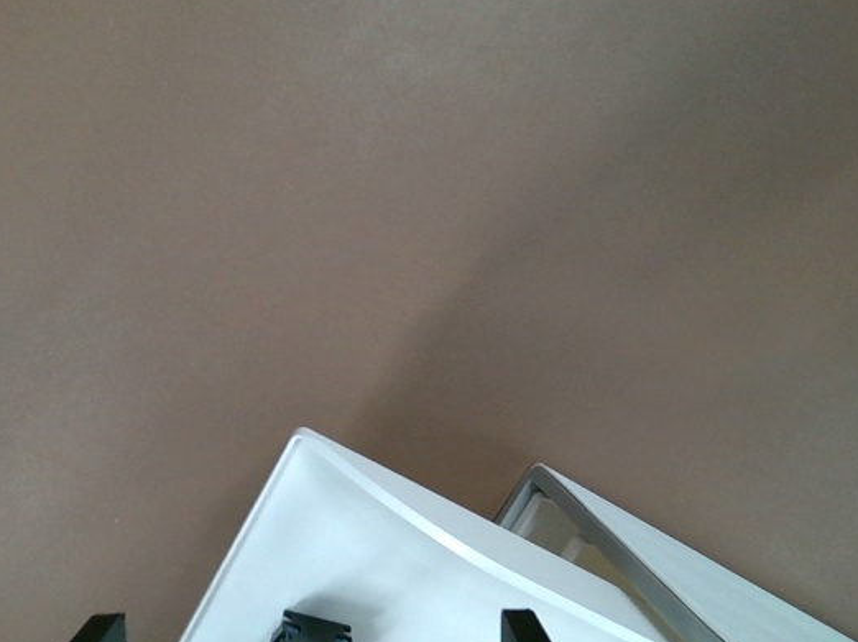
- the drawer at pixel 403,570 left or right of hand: right
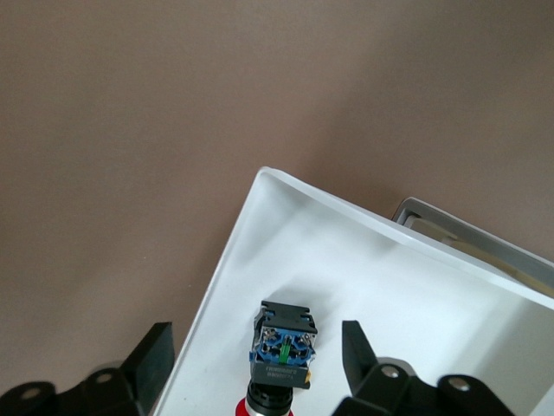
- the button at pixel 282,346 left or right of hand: right
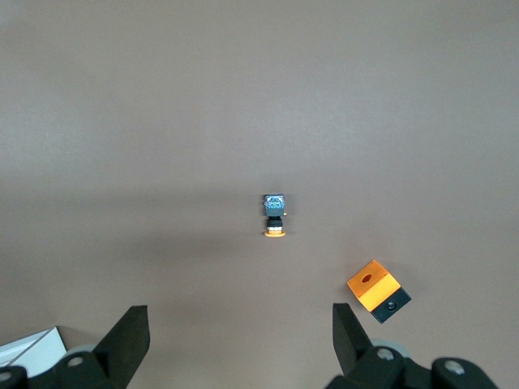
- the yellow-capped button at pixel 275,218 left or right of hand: right
